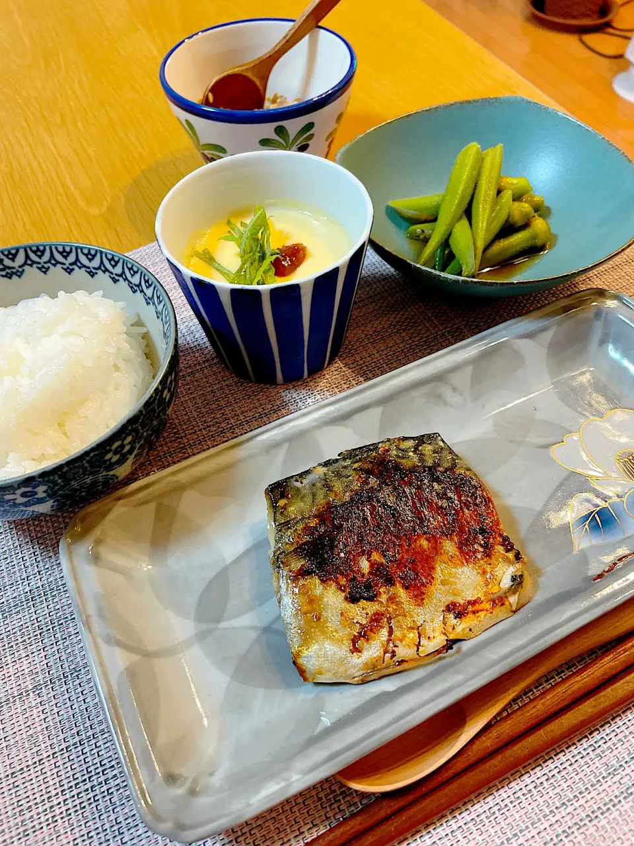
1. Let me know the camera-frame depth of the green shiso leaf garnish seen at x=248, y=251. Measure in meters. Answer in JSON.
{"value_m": 0.345}
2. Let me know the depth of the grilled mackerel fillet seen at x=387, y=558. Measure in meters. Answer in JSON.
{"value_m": 0.292}
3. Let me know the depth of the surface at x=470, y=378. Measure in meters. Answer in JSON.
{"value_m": 0.356}
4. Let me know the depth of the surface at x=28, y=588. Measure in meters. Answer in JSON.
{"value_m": 0.317}
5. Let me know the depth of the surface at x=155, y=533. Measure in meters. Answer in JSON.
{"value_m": 0.316}
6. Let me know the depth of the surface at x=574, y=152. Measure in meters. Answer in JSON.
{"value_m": 0.414}
